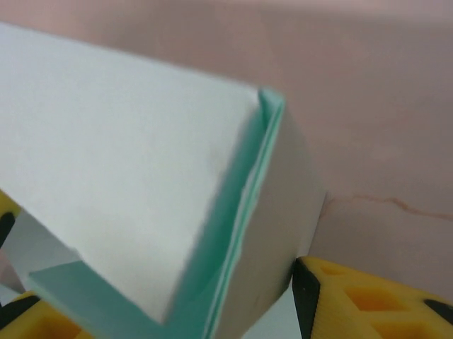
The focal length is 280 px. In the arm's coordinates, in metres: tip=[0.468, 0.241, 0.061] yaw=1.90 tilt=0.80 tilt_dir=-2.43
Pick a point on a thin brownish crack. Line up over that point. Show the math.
Thin brownish crack: at (398, 203)
Spot straight below the gripper: (261, 262)
Error right in the picture ≈ 0.060 m
Error up in the picture ≈ 0.025 m
Picture right, in the arm's axes = (cos(yaw), sin(yaw)) = (cos(1.90), sin(1.90)) = (-0.323, 0.946)
Picture up, in the arm's axes = (-sin(yaw), cos(yaw)) = (-0.946, -0.323)
Move = error right × picture right + error up × picture up = 0.060 × (-0.323, 0.946) + 0.025 × (-0.946, -0.323) = (-0.043, 0.049) m
Target = tip + move = (0.468, 0.241) + (-0.043, 0.049) = (0.425, 0.290) m
Length of the move = √((-0.043)² + 0.049²) = 0.065 m
Lined up before moving (within 0.02 m)? 0.065 ≥ 0.02, so no
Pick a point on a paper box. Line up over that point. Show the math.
Paper box: at (167, 172)
Spot straight below the gripper: (261, 262)
Error right in the picture ≈ 0.011 m (measured parallel to the ground, though from here the point appears left of the landing spot)
Error up in the picture ≈ 0.019 m
Picture right, in the arm's axes = (cos(yaw), sin(yaw)) = (cos(1.90), sin(1.90)) = (-0.323, 0.946)
Picture up, in the arm's axes = (-sin(yaw), cos(yaw)) = (-0.946, -0.323)
Move = error right × picture right + error up × picture up = 0.011 × (-0.323, 0.946) + 0.019 × (-0.946, -0.323) = (-0.022, 0.004) m
Target = tip + move = (0.468, 0.241) + (-0.022, 0.004) = (0.446, 0.245) m
Length of the move = √((-0.022)² + 0.004²) = 0.022 m
Lined up before moving (within 0.02 m)? 0.022 ≥ 0.02, so no
